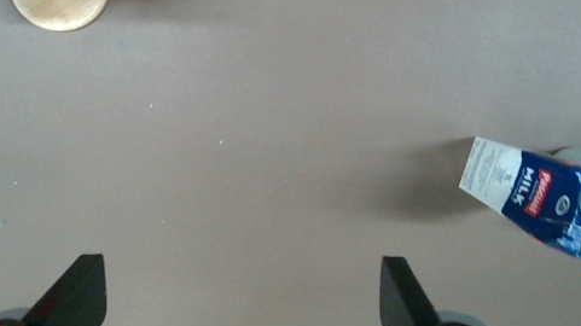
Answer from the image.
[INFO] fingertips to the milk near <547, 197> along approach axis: 269mm
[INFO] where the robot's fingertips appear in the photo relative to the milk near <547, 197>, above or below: below
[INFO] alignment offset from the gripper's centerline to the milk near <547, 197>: right 268mm, then down 46mm
